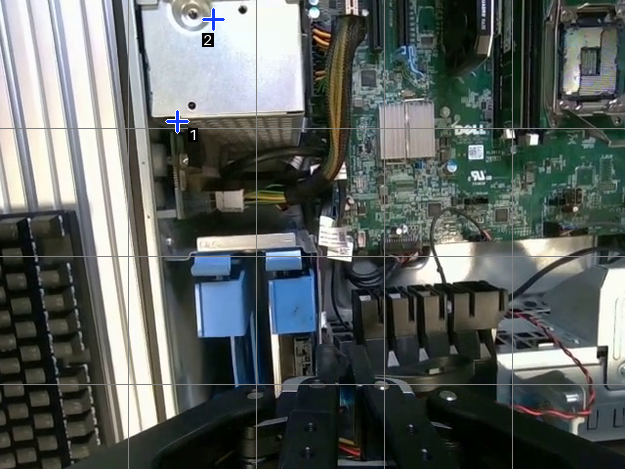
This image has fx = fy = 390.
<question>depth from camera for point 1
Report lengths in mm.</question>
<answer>168</answer>
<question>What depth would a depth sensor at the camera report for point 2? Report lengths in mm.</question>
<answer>152</answer>
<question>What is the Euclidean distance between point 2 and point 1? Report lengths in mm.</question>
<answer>44</answer>
